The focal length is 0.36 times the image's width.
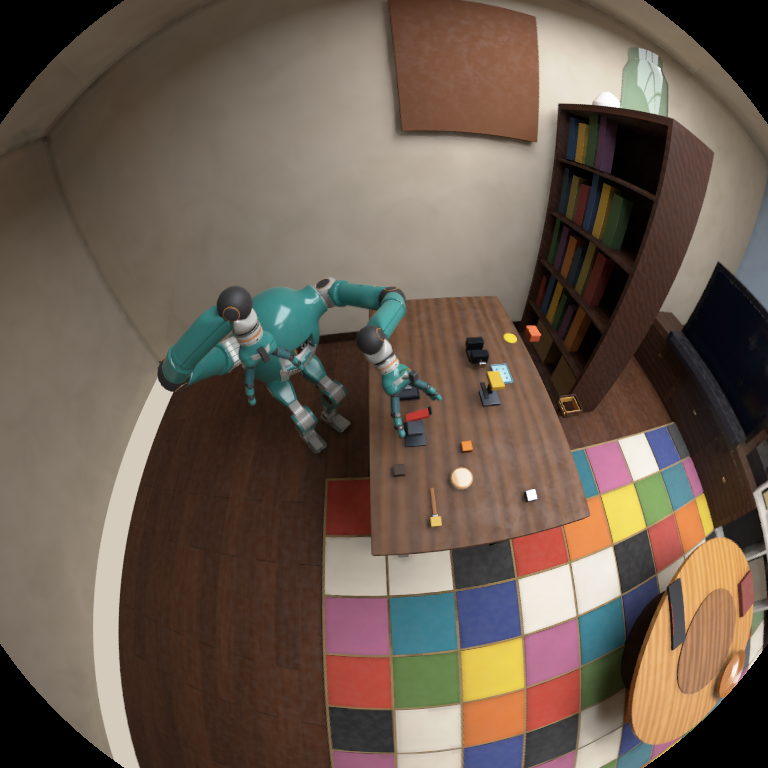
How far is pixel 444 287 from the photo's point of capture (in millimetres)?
1932

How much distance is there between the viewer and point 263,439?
1757mm

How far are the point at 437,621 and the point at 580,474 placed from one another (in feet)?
3.851

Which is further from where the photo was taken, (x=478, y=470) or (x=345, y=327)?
(x=345, y=327)

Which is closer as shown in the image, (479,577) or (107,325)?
(479,577)

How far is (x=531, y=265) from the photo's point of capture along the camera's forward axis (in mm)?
1756

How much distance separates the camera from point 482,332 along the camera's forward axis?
1036mm

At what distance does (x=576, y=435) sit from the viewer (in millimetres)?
1551

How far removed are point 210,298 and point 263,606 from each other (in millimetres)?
2164

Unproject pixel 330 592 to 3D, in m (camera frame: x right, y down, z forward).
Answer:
(-0.269, 1.048, 1.115)

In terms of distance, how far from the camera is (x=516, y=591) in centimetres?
101.9

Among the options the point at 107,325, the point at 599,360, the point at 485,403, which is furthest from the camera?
the point at 107,325

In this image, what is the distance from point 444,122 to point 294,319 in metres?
1.324

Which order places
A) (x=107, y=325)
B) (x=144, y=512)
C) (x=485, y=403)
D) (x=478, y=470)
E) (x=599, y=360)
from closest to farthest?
(x=478, y=470) → (x=485, y=403) → (x=599, y=360) → (x=144, y=512) → (x=107, y=325)

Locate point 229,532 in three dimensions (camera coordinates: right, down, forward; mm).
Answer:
(-935, 899, 1346)

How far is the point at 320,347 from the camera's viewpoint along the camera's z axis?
2.281m

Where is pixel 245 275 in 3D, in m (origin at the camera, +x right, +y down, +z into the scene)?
(-1.003, -0.786, 1.749)

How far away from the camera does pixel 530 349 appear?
6.625ft

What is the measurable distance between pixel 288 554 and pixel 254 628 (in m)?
0.514

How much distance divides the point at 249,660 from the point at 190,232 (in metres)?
2.672

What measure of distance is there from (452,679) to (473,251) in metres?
2.511

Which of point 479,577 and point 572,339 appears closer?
point 479,577

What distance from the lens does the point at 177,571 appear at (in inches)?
45.14
